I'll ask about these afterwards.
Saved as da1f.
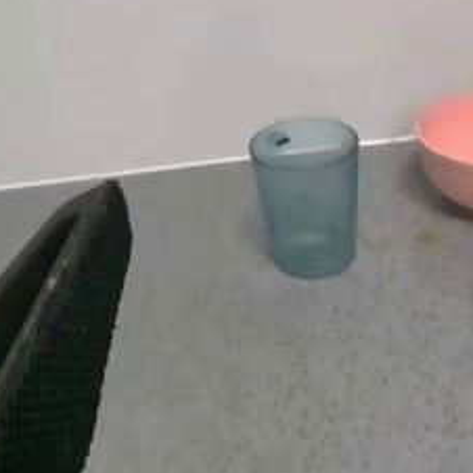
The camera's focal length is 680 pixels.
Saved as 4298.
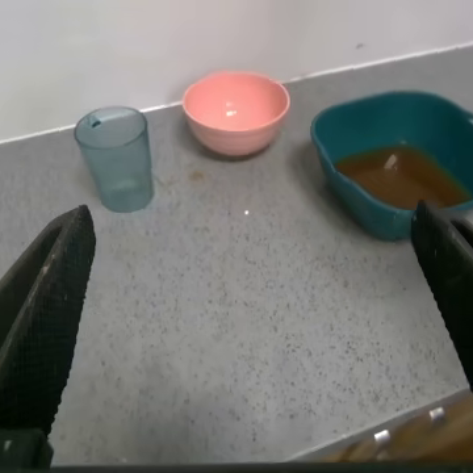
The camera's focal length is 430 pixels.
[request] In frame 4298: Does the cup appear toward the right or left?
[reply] Left.
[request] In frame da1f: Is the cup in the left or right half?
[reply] Right.
